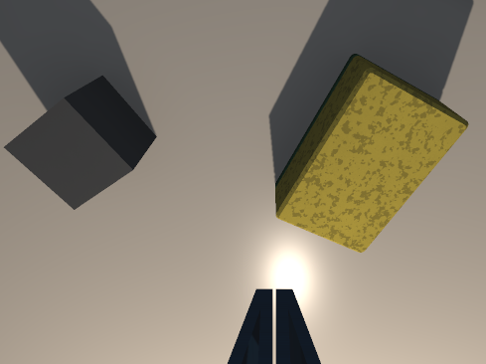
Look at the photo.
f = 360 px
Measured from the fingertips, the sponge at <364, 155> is 0.12 metres away.
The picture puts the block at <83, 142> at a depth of 0.18 metres.
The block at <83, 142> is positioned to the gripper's left.
